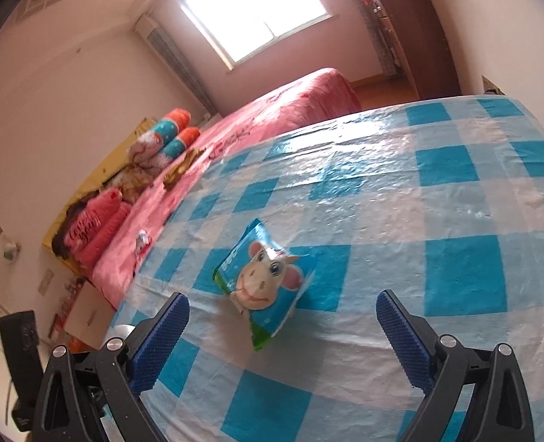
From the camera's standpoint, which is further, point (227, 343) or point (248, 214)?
point (248, 214)

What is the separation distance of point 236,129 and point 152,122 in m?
1.854

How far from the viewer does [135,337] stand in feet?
0.233

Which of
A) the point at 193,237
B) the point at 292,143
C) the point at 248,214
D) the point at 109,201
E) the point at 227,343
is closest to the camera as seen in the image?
the point at 227,343

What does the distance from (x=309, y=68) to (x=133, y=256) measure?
2468 millimetres

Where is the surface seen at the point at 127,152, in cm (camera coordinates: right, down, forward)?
(-158.7, -75.7, 210.6)

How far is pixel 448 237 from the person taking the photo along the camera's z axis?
127mm

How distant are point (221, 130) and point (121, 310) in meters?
1.452

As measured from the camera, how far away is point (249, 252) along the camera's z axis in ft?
0.610

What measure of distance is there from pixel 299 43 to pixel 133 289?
2.662 metres

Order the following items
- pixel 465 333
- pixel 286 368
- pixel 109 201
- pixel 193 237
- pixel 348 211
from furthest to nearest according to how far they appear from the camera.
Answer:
pixel 109 201 → pixel 193 237 → pixel 348 211 → pixel 286 368 → pixel 465 333

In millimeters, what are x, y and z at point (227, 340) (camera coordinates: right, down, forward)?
(-38, 98, 172)

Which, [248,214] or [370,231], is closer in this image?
[370,231]

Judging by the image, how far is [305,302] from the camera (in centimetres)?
16.2

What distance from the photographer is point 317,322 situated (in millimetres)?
145

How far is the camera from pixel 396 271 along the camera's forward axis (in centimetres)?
13.7

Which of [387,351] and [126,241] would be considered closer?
[387,351]

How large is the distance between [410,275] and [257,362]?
123 millimetres

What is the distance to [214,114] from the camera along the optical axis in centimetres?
283.7

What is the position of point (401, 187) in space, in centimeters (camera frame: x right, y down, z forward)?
(11.3, -3.1, 18.2)

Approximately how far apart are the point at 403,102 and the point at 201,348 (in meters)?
1.906

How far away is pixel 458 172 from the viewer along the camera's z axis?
0.502ft

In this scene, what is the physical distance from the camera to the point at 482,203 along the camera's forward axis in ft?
0.401
